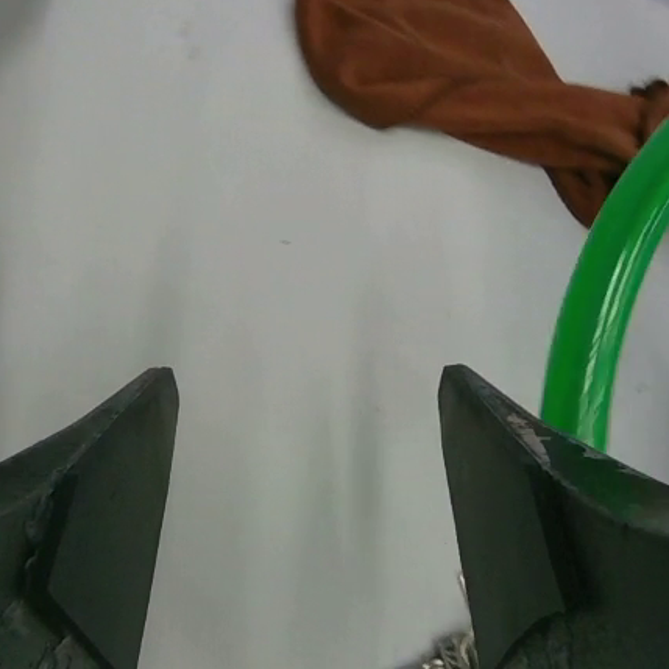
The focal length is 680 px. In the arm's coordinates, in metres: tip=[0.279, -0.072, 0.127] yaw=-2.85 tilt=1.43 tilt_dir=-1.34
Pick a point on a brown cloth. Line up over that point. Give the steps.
Brown cloth: pixel (424, 56)
Spot straight below the gripper: (182, 502)
Error right in the picture ≈ 0.111 m
Error up in the picture ≈ 0.257 m
Picture right, in the arm's axes = (cos(yaw), sin(yaw)) = (cos(-2.85), sin(-2.85)) = (-0.958, -0.287)
Picture up, in the arm's axes = (-sin(yaw), cos(yaw)) = (0.287, -0.958)
Move = error right × picture right + error up × picture up = 0.111 × (-0.958, -0.287) + 0.257 × (0.287, -0.958) = (-0.033, -0.278) m
Target = tip + move = (0.279, -0.072) + (-0.033, -0.278) = (0.246, -0.350) m
Length of the move = √((-0.033)² + (-0.278)²) = 0.280 m
Lined up before moving (within 0.02 m)? 0.280 ≥ 0.02, so no
